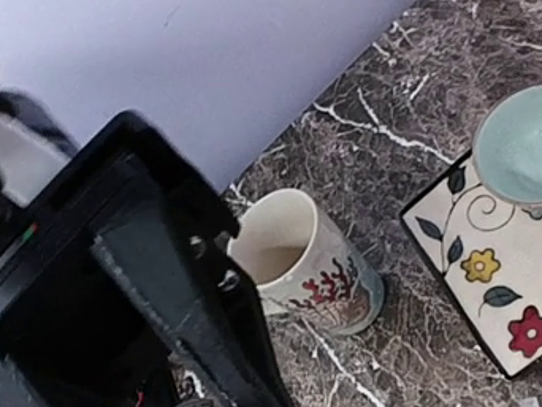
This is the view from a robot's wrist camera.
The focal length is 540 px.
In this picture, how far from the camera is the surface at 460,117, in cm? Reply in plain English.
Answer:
The surface at 460,117 sits 56.3 cm from the camera.
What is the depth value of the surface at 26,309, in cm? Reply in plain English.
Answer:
Along the camera's viewing axis, the surface at 26,309 is 12.7 cm out.
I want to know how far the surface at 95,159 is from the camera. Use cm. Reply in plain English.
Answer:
In camera coordinates, the surface at 95,159 has a depth of 14.3 cm.
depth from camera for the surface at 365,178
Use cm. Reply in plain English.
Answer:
The camera is separated from the surface at 365,178 by 60.7 cm.
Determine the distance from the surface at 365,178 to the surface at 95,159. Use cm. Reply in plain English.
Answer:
The distance of the surface at 365,178 from the surface at 95,159 is about 49.0 cm.
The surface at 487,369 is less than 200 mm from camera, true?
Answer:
nope
